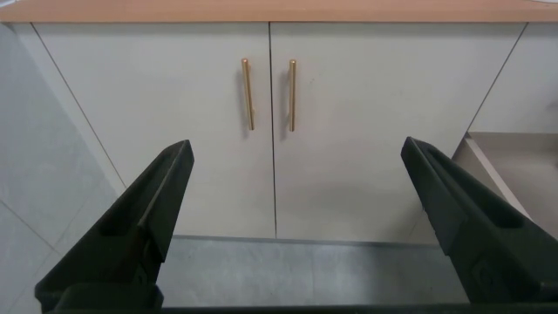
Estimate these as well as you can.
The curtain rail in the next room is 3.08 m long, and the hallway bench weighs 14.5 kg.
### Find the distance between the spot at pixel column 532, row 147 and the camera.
52.2cm.

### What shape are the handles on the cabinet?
Slim, straight vertical bars

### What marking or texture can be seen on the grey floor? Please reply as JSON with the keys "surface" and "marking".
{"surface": "grey floor", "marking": "thin straight seam lines, like those between tiles"}

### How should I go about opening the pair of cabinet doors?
Grip a handle and pull it gently towards you, letting the door swing out freely.

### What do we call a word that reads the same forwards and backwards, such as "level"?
A word that reads the same in both directions is called a palindrome.

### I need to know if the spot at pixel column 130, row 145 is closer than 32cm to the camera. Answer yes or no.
No.

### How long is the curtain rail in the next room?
3.08 m

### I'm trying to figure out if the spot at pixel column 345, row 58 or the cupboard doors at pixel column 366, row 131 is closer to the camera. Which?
The spot at pixel column 345, row 58.

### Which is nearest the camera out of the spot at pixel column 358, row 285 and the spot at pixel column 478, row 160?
The spot at pixel column 478, row 160.

